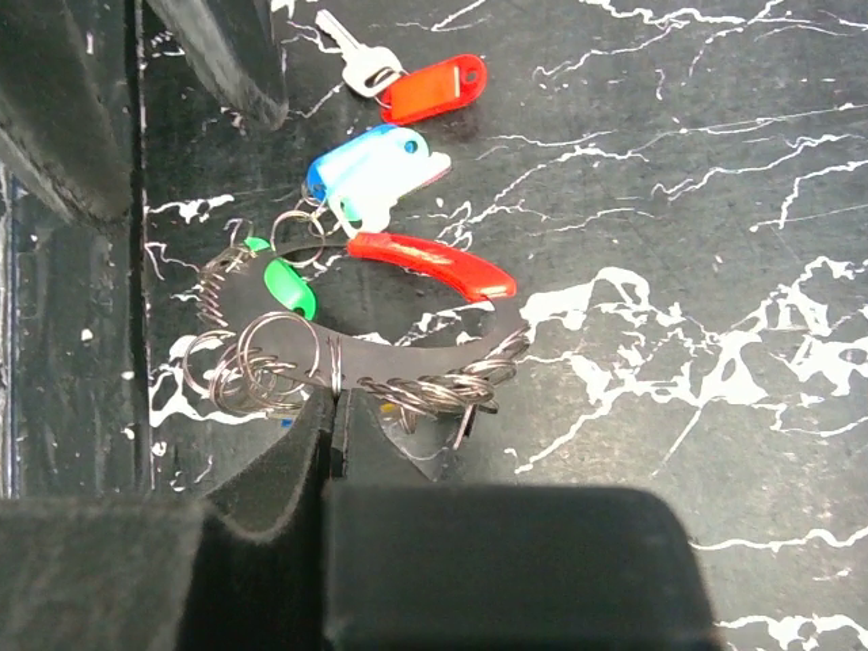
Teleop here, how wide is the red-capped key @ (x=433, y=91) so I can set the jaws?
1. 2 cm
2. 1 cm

1.

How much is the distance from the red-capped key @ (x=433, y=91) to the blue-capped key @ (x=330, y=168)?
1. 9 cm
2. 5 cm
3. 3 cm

2.

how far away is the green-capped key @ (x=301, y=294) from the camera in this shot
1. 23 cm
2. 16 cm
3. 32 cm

1.

